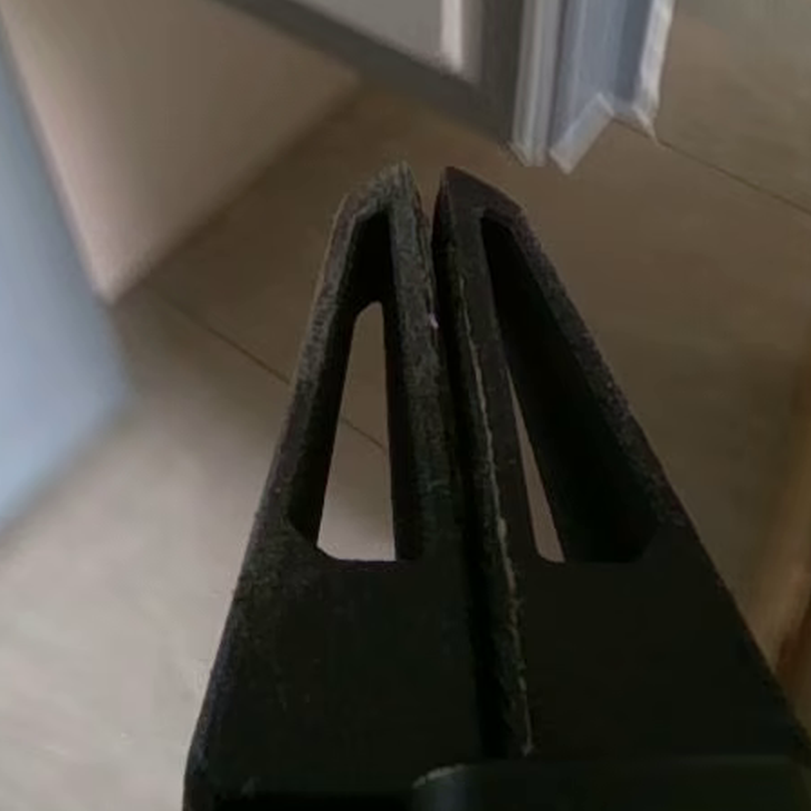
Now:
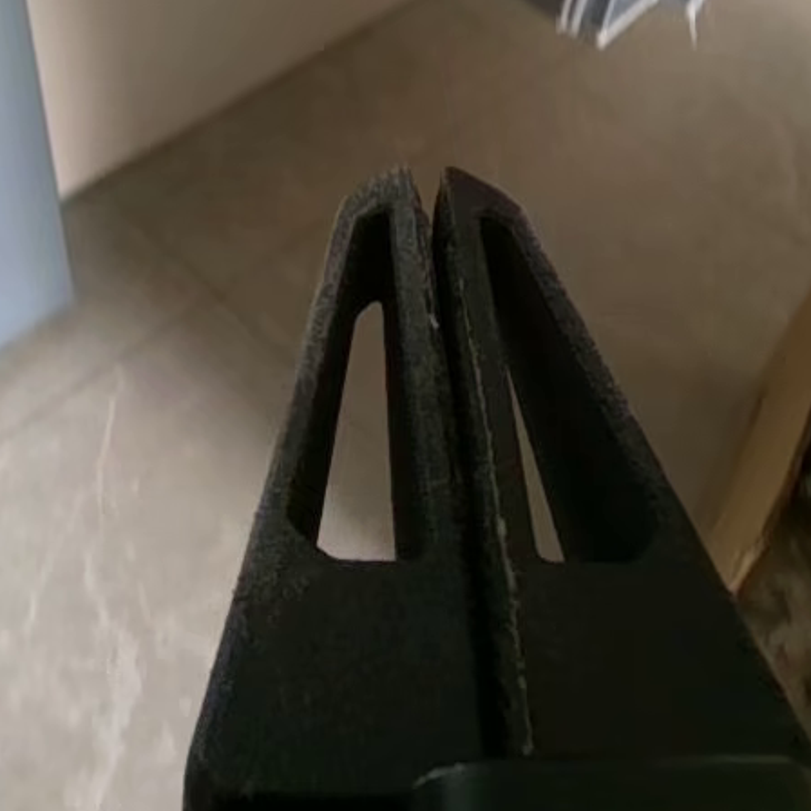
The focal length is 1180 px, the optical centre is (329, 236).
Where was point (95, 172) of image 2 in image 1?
[133, 267]
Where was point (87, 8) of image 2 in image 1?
[99, 124]
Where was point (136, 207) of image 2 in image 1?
[179, 294]
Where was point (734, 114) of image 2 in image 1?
[742, 105]
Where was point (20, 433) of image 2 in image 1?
[101, 534]
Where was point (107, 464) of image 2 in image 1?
[188, 551]
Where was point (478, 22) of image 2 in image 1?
hidden
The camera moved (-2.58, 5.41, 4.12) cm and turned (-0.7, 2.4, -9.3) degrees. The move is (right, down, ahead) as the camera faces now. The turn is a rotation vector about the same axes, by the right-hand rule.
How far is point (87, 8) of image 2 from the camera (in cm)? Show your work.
Match in image 1: (99, 124)
Lens distortion: small
Corrected for the turn = (99, 124) rotated by (0.7, -2.4, 9.3) degrees = (70, 68)
Disparity in y = 68 - 8 = 60 px
Pixels from centre = 68 - 236 = -168 px
Depth = (focal length * move down - pixels from centre * move ahead) / disparity = (1180 * 5.41 - (-168) * 4.12) / 60 = (6383.8 - (-692.16)) / 60 = 7075.96 / 60 = 117.9 cm
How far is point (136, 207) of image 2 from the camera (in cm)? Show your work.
Match in image 1: (179, 294)
Lens distortion: small
Corrected for the turn = (179, 294) rotated by (0.7, -2.4, 9.3) degrees = (122, 251)
Disparity in y = 251 - 207 = 44 px
Pixels from centre = 251 - 236 = 15 px
Depth = (focal length * move down - pixels from centre * move ahead) / disparity = (1180 * 5.41 - 15 * 4.12) / 44 = (6383.8 - 61.8) / 44 = 6322 / 44 = 143.7 cm
